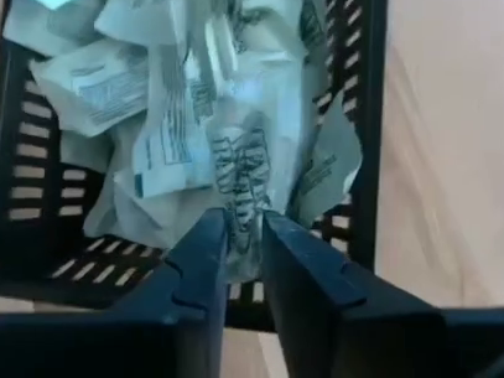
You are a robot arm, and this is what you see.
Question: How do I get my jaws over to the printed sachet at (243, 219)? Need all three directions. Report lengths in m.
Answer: Left 0.001 m, then up 0.000 m, then forward 0.002 m.

